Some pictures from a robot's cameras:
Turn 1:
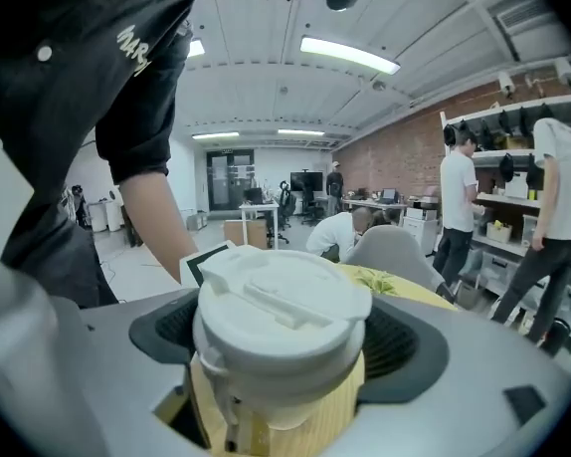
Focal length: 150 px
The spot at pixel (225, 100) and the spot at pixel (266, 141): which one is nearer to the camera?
The spot at pixel (225, 100) sits closer.

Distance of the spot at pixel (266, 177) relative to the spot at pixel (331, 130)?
It's about 257 cm.

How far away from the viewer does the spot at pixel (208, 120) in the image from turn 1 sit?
The spot at pixel (208, 120) in the image from turn 1 sits about 301 cm away.

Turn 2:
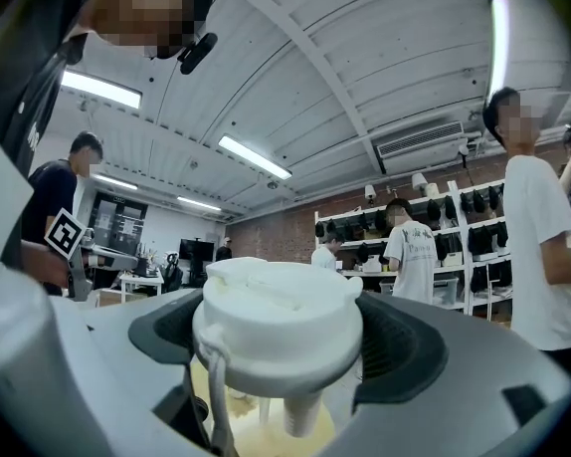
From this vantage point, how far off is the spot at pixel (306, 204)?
Looks like 341 cm.

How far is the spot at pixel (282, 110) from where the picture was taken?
Roughly 150 cm.

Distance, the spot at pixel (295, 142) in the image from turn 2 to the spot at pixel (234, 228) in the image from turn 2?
I'd say 400 cm.

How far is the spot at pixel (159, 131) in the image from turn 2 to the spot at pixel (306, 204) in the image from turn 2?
~310 cm

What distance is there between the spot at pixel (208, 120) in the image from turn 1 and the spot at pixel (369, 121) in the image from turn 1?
roughly 408 cm

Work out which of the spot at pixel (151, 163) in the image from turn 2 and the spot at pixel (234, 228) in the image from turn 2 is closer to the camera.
The spot at pixel (151, 163) in the image from turn 2 is nearer the lens.

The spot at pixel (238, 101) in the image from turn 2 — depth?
Around 135 cm.

